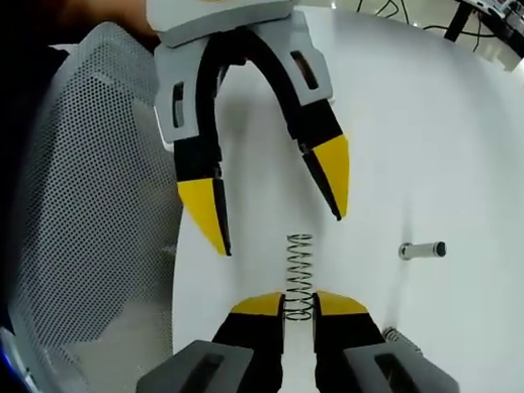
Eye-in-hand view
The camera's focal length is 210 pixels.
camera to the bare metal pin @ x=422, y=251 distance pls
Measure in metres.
0.125 metres
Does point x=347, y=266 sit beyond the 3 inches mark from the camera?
yes
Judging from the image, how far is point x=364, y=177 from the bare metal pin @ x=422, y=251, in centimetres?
8.8 centimetres
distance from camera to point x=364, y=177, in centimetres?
18.4 centimetres
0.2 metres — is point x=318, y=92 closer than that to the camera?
yes
